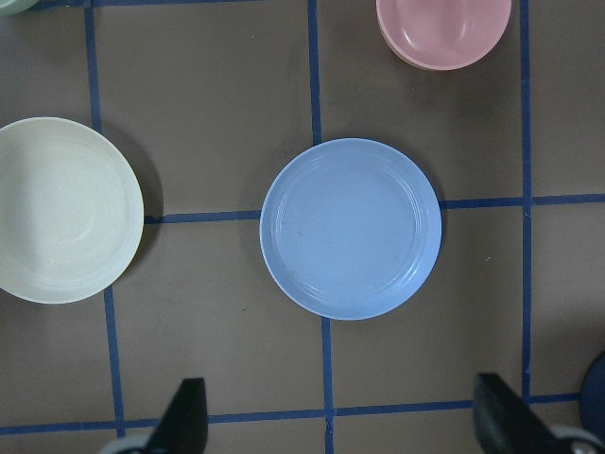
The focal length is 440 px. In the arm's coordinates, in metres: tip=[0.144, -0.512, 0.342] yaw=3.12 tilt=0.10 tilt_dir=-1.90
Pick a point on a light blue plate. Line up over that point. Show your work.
Light blue plate: at (352, 217)
Spot straight below the gripper: (307, 272)
Offset right in the image ≈ 0.052 m
Offset up in the image ≈ 0.062 m
Image right, in the arm's axes = (cos(yaw), sin(yaw)) = (cos(3.12), sin(3.12)) = (-1.000, 0.022)
Image up, in the arm's axes = (-sin(yaw), cos(yaw)) = (-0.022, -1.000)
Move = offset right × image right + offset up × image up = 0.052 × (-1.000, 0.022) + 0.062 × (-0.022, -1.000) = (-0.053, -0.061) m
New position = tip + move = (0.144, -0.512) + (-0.053, -0.061) = (0.091, -0.573) m
Distance to move = √((-0.053)² + (-0.061)²) = 0.081 m
Lined up to begin with (within 0.02 m)? 0.081 ≥ 0.02, so no
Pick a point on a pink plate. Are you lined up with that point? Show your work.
Pink plate: at (431, 33)
Spot straight below the gripper: (307, 272)
Offset right in the image ≈ 0.141 m
Offset up in the image ≈ 0.261 m
Image right, in the arm's axes = (cos(yaw), sin(yaw)) = (cos(3.12), sin(3.12)) = (-1.000, 0.022)
Image up, in the arm's axes = (-sin(yaw), cos(yaw)) = (-0.022, -1.000)
Move = offset right × image right + offset up × image up = 0.141 × (-1.000, 0.022) + 0.261 × (-0.022, -1.000) = (-0.147, -0.258) m
New position = tip + move = (0.144, -0.512) + (-0.147, -0.258) = (-0.003, -0.770) m
Distance to move = √((-0.147)² + (-0.258)²) = 0.297 m
Lined up (within 0.02 m)? 0.297 ≥ 0.02, so no
